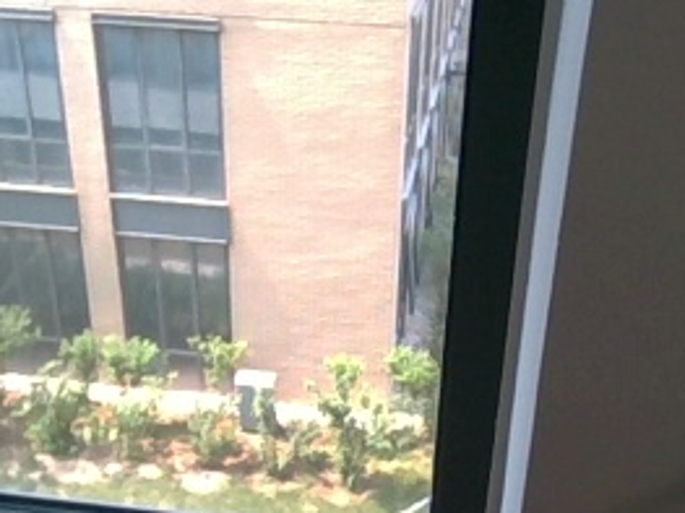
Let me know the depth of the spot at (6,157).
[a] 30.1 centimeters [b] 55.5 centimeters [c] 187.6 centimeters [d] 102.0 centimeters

d

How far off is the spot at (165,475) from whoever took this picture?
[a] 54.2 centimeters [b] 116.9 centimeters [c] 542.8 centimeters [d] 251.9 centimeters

b

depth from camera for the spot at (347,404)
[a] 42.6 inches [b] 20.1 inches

a

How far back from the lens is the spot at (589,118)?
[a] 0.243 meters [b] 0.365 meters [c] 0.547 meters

c

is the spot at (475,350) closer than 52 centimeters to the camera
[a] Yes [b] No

b

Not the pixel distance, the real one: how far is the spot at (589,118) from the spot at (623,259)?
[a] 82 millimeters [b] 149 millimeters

a

